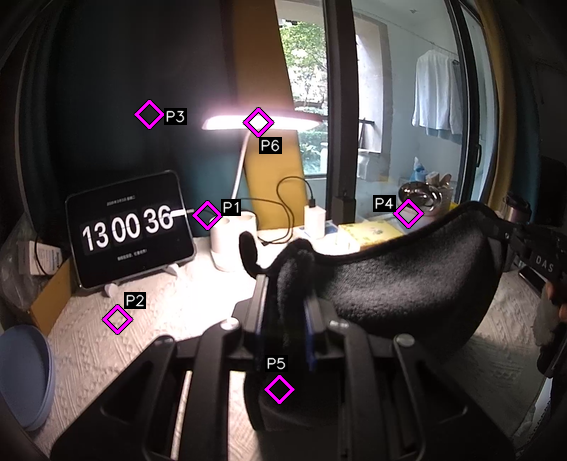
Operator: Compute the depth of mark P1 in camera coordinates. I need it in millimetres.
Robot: about 438 mm
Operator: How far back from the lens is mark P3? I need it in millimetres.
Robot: about 315 mm
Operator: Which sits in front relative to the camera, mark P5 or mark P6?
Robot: mark P5
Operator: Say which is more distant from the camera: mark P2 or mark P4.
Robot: mark P4
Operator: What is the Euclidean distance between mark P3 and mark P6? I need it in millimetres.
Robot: about 251 mm
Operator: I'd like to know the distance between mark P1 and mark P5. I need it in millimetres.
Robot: about 396 mm
